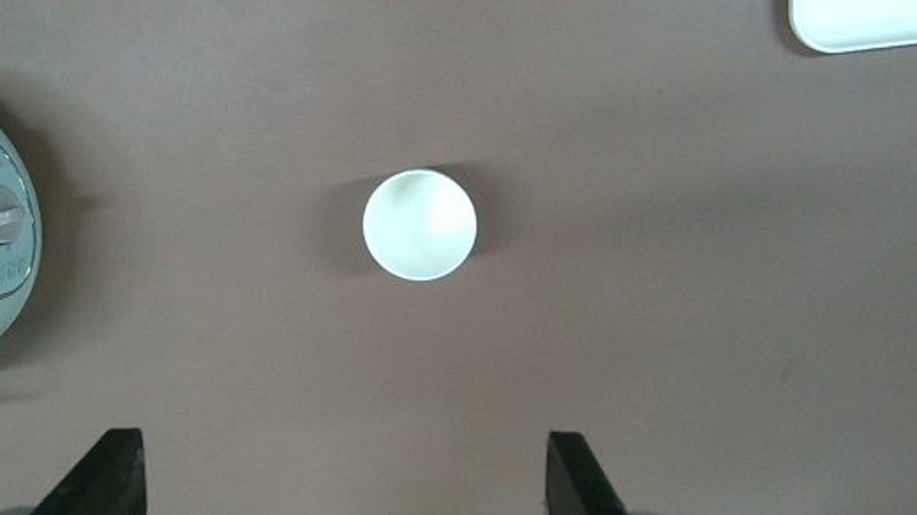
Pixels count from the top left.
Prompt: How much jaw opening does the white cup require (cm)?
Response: about 8.2 centimeters

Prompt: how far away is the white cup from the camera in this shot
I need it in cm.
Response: about 50.2 centimeters

